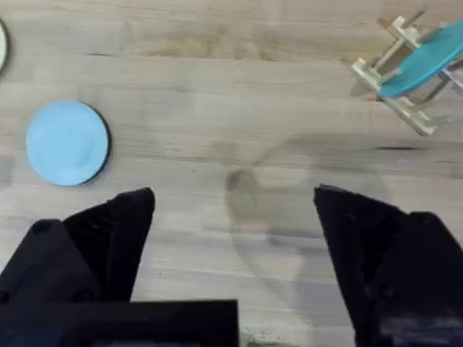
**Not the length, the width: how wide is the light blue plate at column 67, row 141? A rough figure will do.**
12 centimetres

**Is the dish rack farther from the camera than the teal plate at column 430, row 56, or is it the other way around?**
The dish rack

